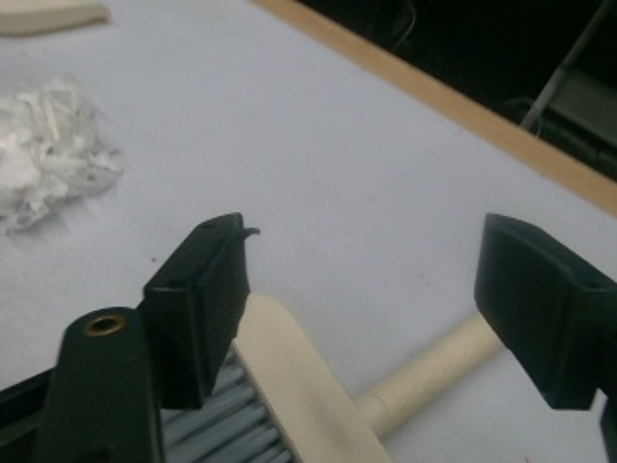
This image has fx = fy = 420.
Query: What's the 3D distance the brush at (294, 384) to the point at (189, 379)? Give it in millimetres. Reply in plain English.
Result: Just about 132 mm.
Query: Find the depth of the point at (232, 89). Give it in millimetres. Reply in plain English.
Result: About 357 mm from the camera.
Query: Depth estimate for the point at (232, 132), please. Give it in millimetres. Reply in plain English.
Result: Maybe 318 mm.
